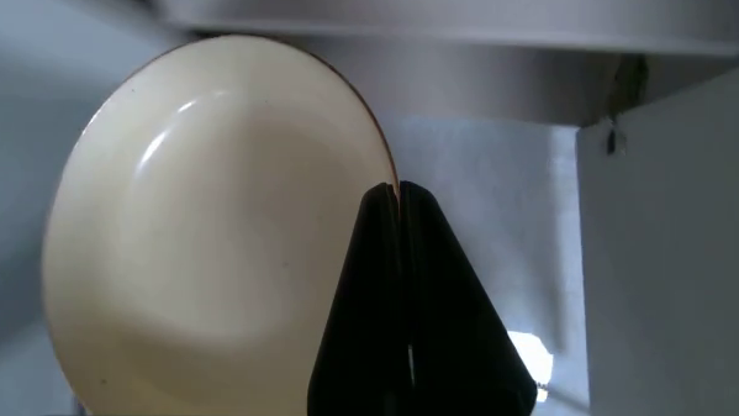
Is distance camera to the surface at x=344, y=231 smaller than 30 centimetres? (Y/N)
Y
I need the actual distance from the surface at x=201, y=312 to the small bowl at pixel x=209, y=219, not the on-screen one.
4.5 centimetres
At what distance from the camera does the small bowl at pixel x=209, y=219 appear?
19.7 centimetres
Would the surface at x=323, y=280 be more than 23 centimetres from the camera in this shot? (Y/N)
N
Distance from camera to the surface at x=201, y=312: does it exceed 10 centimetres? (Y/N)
Y
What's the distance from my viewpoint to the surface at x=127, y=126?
19.4 centimetres
